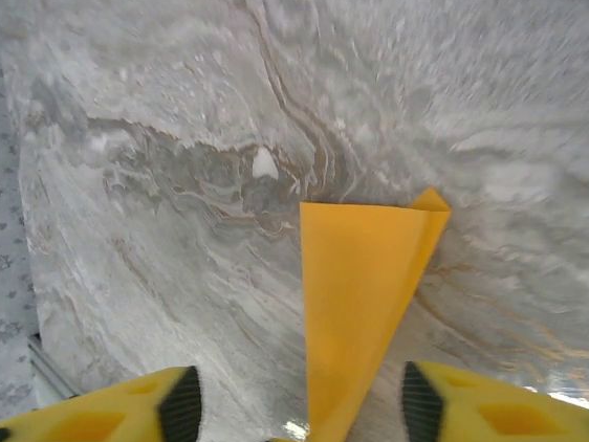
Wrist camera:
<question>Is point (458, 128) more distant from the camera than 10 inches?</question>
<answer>no</answer>
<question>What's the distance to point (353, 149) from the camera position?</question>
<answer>around 7.6 inches</answer>
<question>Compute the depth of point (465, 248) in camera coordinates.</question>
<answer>around 6.4 inches</answer>
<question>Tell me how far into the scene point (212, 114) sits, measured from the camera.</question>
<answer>around 10.3 inches</answer>
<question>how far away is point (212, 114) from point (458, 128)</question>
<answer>around 6.2 inches</answer>
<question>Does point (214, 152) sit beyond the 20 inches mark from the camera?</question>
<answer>no</answer>
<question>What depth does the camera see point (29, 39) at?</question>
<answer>around 18.8 inches</answer>
